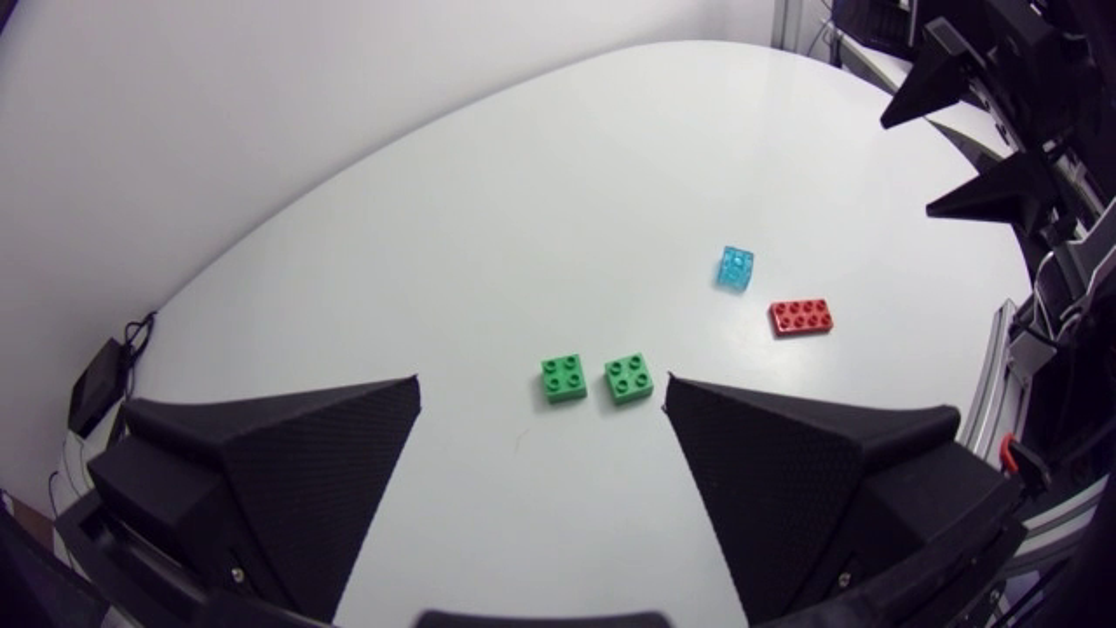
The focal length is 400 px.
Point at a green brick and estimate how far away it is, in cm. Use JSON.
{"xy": [564, 377], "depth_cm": 30.5}
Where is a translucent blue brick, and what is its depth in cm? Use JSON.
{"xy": [734, 276], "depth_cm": 34.2}
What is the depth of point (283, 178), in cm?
55.8
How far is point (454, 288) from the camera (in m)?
0.404
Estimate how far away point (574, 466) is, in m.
0.277
